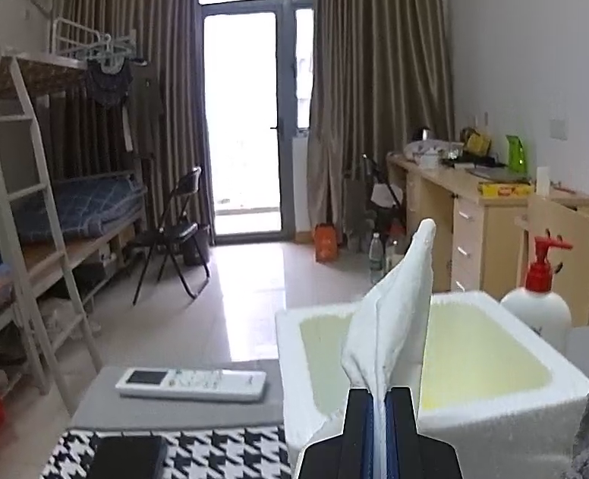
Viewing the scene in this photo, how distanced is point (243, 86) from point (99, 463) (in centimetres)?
367.1

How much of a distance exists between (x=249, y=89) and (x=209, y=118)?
0.401m

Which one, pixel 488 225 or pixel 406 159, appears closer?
pixel 488 225

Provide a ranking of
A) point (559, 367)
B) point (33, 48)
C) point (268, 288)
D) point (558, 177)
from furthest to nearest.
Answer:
point (33, 48) > point (268, 288) > point (558, 177) > point (559, 367)

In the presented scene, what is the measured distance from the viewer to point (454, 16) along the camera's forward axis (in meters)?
3.300

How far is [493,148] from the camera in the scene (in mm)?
2812

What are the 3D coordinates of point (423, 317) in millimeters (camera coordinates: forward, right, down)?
(132, 38, 23)

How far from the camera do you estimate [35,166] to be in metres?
3.474

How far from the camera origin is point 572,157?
6.160ft

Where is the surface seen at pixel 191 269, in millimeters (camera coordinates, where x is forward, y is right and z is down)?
(3391, -761, 212)

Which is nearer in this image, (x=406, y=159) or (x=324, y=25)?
(x=406, y=159)

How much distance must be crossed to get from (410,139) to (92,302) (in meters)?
2.669

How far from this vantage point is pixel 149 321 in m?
2.561

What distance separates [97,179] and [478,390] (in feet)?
11.785

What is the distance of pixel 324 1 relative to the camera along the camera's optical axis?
3.404m

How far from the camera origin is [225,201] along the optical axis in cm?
396.9

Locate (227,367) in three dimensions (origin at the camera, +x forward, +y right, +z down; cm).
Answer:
(59.5, -9.1, 16.5)

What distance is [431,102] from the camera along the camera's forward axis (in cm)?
355.8

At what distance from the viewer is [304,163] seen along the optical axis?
12.682 ft

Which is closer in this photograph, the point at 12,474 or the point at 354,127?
the point at 12,474

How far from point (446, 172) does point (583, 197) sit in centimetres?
89.9

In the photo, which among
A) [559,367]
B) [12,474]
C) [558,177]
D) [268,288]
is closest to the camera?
[559,367]

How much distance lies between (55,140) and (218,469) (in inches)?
156.18
